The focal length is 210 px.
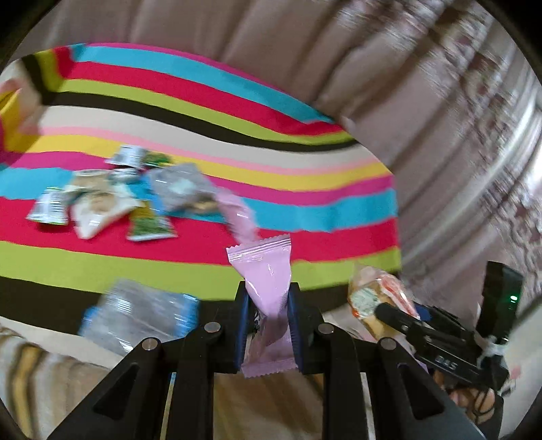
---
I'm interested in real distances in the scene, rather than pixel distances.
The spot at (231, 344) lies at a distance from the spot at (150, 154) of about 30.5 cm.
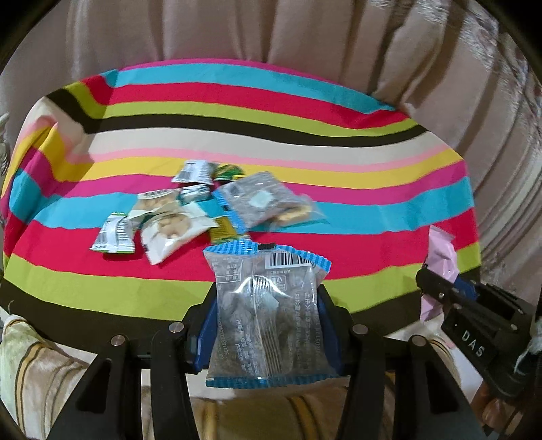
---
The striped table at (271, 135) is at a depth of 40.8 cm.
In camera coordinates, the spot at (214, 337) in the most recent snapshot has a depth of 8.5 cm.
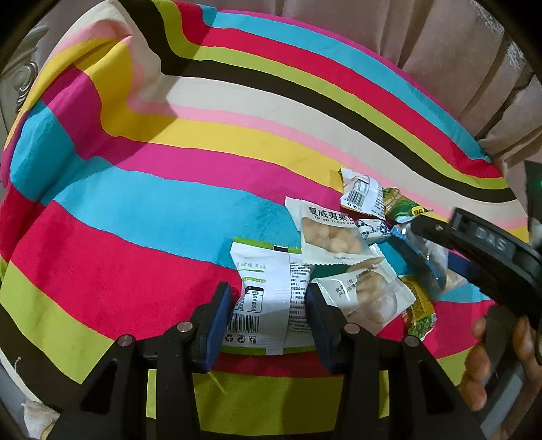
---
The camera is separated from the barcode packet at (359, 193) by 19.4 cm.
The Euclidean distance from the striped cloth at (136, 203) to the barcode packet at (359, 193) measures 20.4 cm.
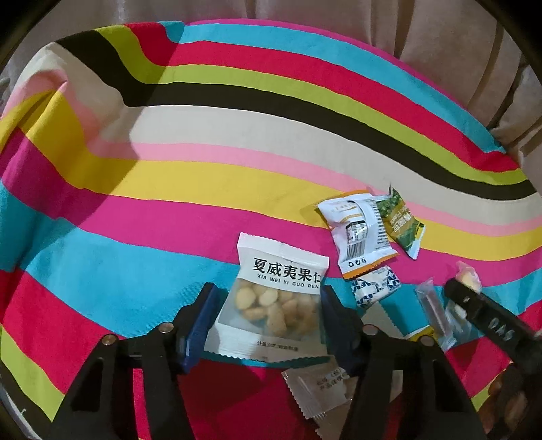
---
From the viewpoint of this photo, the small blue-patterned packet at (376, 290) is 12.7 cm away.
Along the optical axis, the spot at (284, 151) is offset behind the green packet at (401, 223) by 3.0 cm.
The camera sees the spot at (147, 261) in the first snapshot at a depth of 18.7 cm.
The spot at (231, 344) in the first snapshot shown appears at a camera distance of 7.1 cm.
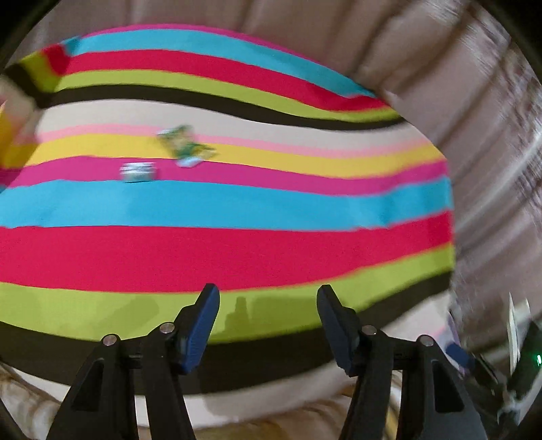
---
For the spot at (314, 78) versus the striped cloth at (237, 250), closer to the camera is the striped cloth at (237, 250).
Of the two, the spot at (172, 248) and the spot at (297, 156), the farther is the spot at (297, 156).
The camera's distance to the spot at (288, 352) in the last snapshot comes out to 17.3 cm.
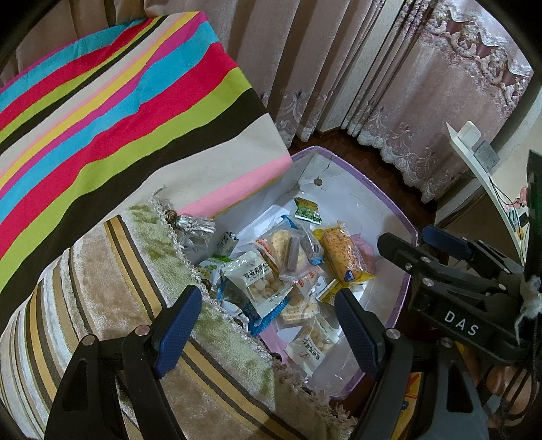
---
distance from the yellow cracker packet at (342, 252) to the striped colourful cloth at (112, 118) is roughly 43.3 cm
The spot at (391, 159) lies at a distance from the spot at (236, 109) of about 143.7 cm.
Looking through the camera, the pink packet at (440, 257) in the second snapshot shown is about 13.7 cm away.
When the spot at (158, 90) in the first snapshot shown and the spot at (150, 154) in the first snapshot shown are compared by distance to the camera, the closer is the spot at (150, 154) in the first snapshot shown.
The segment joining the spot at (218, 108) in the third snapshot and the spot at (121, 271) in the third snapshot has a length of 20.5 cm.
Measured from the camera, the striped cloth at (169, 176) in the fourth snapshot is 16.8 cm away.
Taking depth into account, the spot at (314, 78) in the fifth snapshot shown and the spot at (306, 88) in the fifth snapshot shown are 4.5 cm apart.
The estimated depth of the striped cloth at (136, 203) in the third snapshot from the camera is 14.1 cm.
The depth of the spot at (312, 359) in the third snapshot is 11.7 cm.
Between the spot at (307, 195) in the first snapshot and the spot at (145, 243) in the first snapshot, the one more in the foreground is the spot at (145, 243) in the first snapshot.
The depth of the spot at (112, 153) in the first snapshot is 23.9 cm.
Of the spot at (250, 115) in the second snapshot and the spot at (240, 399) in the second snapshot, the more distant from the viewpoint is the spot at (250, 115) in the second snapshot.
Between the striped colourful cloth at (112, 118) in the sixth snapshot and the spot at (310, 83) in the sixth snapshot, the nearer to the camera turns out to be the striped colourful cloth at (112, 118) in the sixth snapshot.
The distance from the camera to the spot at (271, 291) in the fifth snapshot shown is 20.1 cm.
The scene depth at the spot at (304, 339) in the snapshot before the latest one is 18.5 cm.
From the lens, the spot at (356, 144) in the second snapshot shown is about 44.3 cm away.
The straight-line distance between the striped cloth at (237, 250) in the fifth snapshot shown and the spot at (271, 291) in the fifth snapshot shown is 5.3 cm.
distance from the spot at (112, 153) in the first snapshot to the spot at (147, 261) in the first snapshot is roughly 19.8 cm
